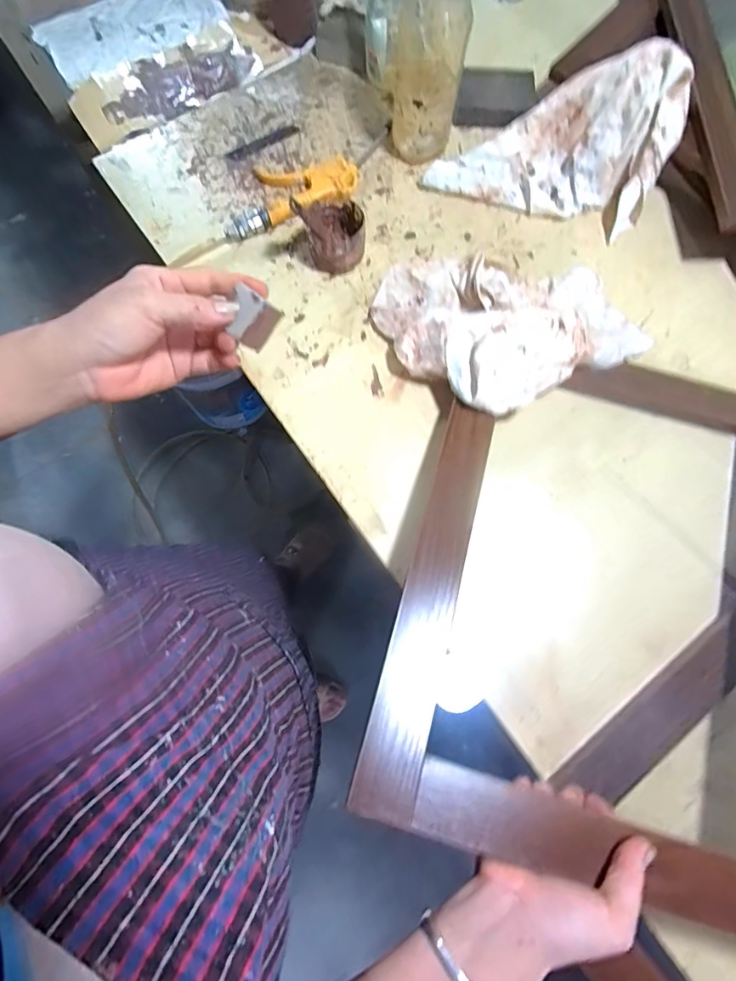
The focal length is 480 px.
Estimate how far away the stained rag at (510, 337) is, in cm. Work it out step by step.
Edges: (368, 316), (651, 346)
Actual span ≈ 30.0 cm
Span in the image = √((651 − 368)² + (346 − 316)²) = 285 px
Depth = focal length × actual span ÷ span in the image = 480 × 30.0 ÷ 285 = 50.5 cm
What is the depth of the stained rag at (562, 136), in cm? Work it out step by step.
Edges: (426, 188), (670, 39)
Actual span ≈ 32.6 cm
Span in the image = √((670 − 426)² + (188 − 39)²) = 286 px
Depth = focal length × actual span ÷ span in the image = 480 × 32.6 ÷ 286 = 54.7 cm
